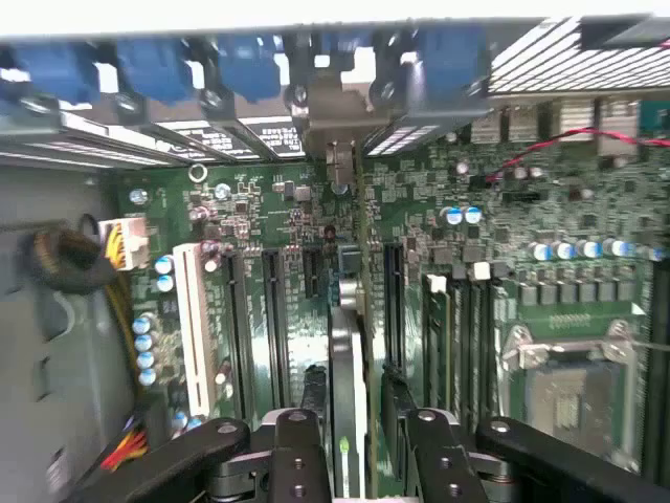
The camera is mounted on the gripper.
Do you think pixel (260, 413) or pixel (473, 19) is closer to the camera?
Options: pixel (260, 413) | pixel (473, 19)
pixel (473, 19)
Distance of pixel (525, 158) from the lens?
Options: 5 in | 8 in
8 in
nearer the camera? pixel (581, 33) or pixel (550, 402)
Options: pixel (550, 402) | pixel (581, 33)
pixel (581, 33)
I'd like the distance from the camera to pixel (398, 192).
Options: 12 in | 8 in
8 in
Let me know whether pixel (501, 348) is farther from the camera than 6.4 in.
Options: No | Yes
Yes
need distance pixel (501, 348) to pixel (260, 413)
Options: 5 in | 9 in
5 in
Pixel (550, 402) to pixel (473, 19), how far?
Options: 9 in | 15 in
9 in
